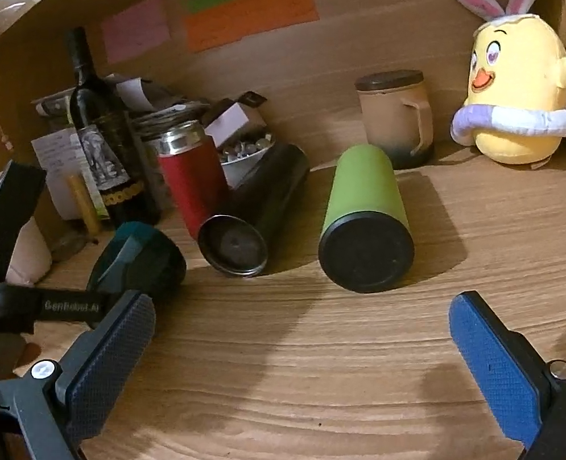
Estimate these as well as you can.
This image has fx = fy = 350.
Prompt: How much depth separates point (250,417) from point (222,164), in millimeters? A rough figure will do. Leave out the unit.
Response: 294

Prompt: Between point (469,167) and point (422,401), how far is it, in millimeters? A rough figure will do. Leave out the unit.
Response: 316

Prompt: For my depth test, please say which of point (428,254) and point (469,167) is the farther object.
Response: point (469,167)

Prompt: how far apart point (444,243) and point (285,325)
Give it in millimeters. A rough figure will do. Leave out the unit.
Response: 147

